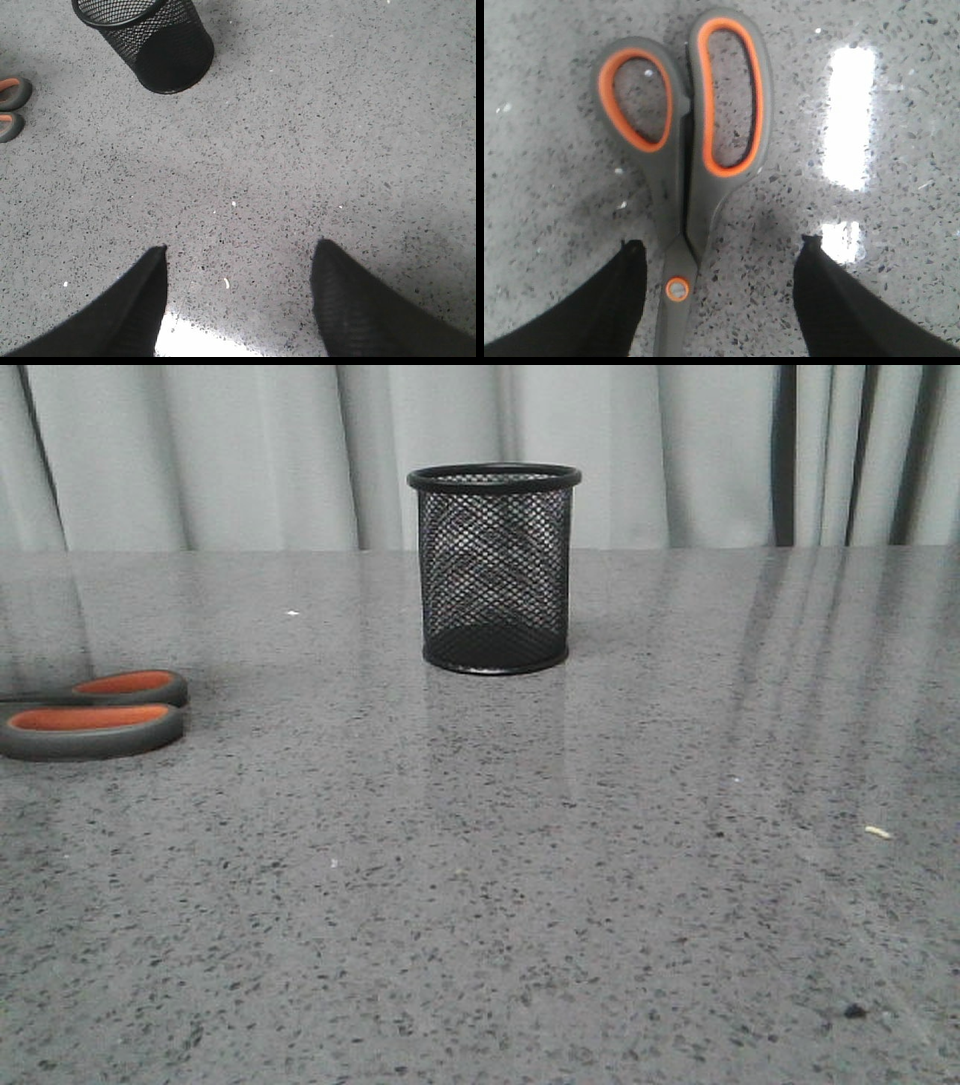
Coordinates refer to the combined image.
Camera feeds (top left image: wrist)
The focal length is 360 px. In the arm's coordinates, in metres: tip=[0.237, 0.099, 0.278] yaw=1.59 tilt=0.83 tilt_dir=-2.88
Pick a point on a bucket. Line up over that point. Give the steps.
Bucket: pixel (148, 40)
Where the gripper would land: (302, 307)
Gap right in the picture: about -0.090 m
Gap up in the picture: about 0.197 m
Picture right, in the arm's axes = (cos(yaw), sin(yaw)) = (cos(1.59), sin(1.59)) = (-0.019, 1.000)
Picture up, in the arm's axes = (-sin(yaw), cos(yaw)) = (-1.000, -0.019)
Move = gap right * picture right + gap up * picture up = -0.090 * (-0.019, 1.000) + 0.197 * (-1.000, -0.019) = (-0.195, -0.094) m
Goal = tip + move = (0.237, 0.099) + (-0.195, -0.094) = (0.042, 0.005) m
Length of the move = sqrt((-0.195)^2 + (-0.094)^2) = 0.216 m
Lined up to begin with (within 0.02 m)? 0.216 >= 0.02, so no
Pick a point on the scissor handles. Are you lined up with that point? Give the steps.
Scissor handles: pixel (11, 108)
Where the gripper would land: (302, 307)
Gap right in the picture: about -0.284 m
Gap up in the picture: about 0.211 m
Picture right, in the arm's axes = (cos(yaw), sin(yaw)) = (cos(1.59), sin(1.59)) = (-0.019, 1.000)
Picture up, in the arm's axes = (-sin(yaw), cos(yaw)) = (-1.000, -0.019)
Move = gap right * picture right + gap up * picture up = -0.284 * (-0.019, 1.000) + 0.211 * (-1.000, -0.019) = (-0.206, -0.288) m
Goal = tip + move = (0.237, 0.099) + (-0.206, -0.288) = (0.031, -0.189) m
Length of the move = sqrt((-0.206)^2 + (-0.288)^2) = 0.354 m
Lined up (within 0.02 m)? 0.354 >= 0.02, so no
